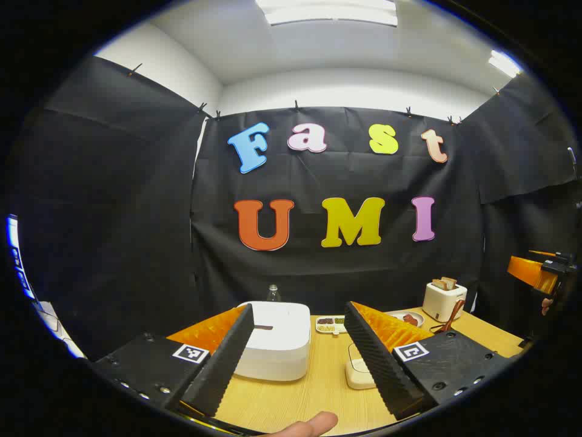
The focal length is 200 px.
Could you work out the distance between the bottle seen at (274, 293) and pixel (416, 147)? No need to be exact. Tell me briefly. Looks like 111 centimeters.
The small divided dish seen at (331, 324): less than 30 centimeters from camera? No
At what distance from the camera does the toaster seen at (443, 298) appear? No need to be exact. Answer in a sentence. I'd estimate 48 centimeters.
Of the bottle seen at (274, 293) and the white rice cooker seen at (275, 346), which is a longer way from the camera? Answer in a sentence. That's the bottle.
